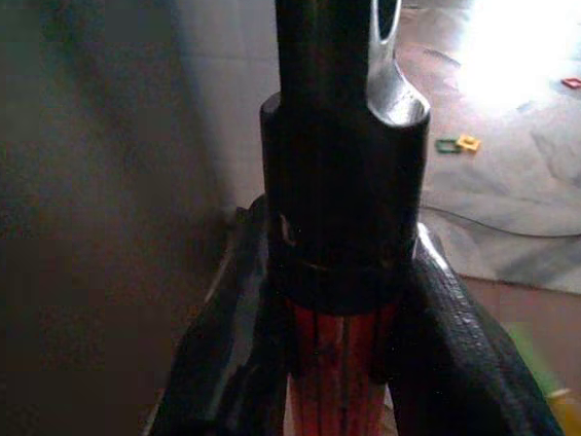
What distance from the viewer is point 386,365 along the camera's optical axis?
0.258 ft

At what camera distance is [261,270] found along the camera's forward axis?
7.0 cm

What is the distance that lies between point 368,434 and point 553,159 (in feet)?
4.492

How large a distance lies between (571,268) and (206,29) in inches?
36.56

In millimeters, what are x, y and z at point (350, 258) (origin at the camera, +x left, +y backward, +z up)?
(-9, -61, -6)

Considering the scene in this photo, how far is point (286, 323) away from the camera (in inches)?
2.74

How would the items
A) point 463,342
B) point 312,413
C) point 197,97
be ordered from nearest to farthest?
point 463,342 → point 312,413 → point 197,97

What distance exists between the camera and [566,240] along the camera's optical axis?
0.995 m

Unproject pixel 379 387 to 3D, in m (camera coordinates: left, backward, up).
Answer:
(-0.018, -0.084, -0.034)

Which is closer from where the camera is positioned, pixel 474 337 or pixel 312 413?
pixel 474 337

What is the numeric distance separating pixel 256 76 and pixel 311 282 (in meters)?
0.756

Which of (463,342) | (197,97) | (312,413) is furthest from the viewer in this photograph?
(197,97)

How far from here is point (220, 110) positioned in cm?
84.7

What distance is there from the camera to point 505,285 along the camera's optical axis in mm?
918

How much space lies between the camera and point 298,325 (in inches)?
2.83

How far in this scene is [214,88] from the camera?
2.683 ft

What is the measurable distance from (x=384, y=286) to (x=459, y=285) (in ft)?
0.048

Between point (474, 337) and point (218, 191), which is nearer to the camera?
point (474, 337)

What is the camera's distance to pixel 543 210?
1.072 m

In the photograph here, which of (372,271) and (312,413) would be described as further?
(312,413)

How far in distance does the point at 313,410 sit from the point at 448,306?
1.63 inches

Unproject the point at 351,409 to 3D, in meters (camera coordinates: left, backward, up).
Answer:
(-0.012, -0.085, -0.039)
